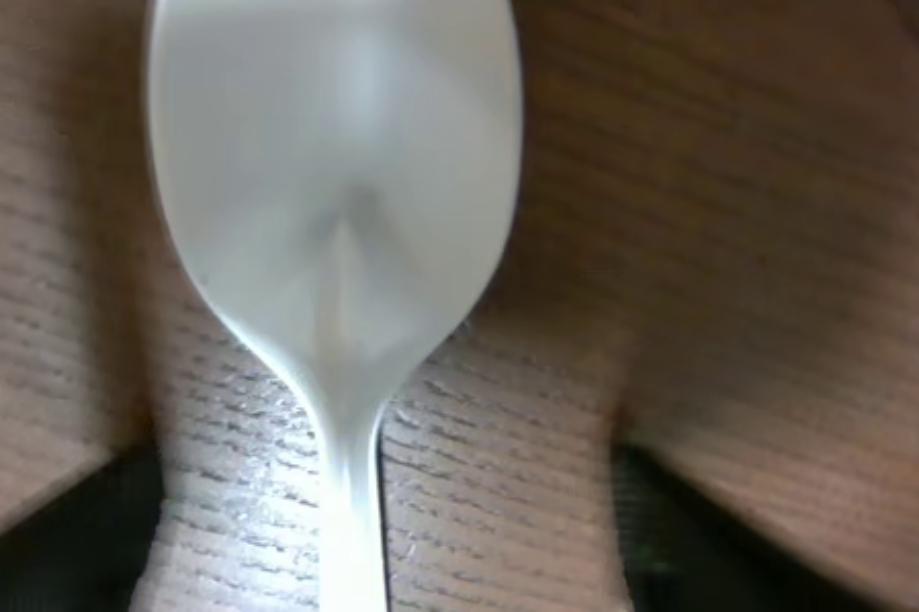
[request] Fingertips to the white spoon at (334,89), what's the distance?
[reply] 56 mm
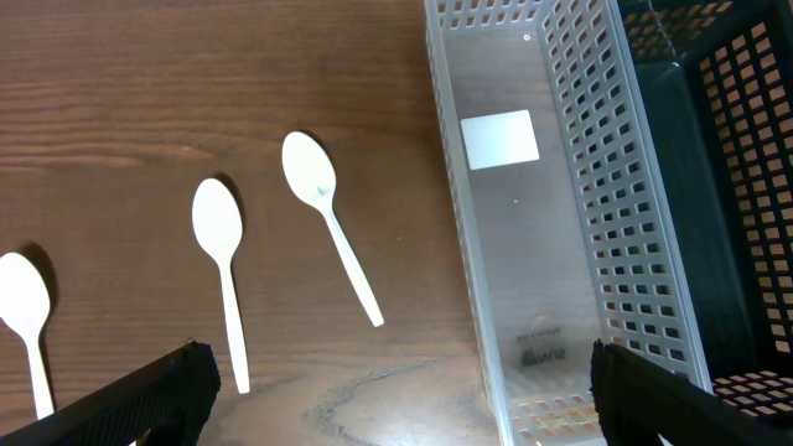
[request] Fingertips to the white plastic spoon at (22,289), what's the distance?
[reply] 360 mm
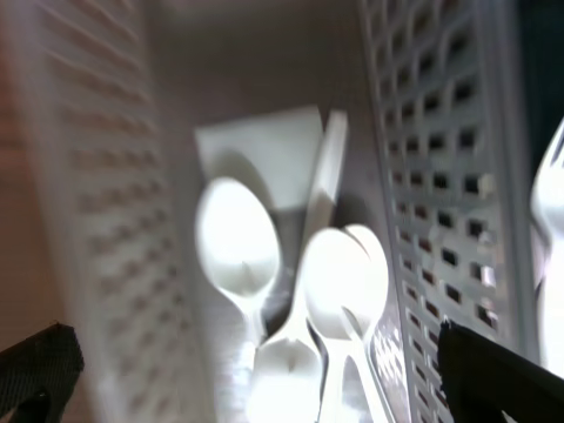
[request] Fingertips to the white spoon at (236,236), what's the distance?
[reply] 100 mm
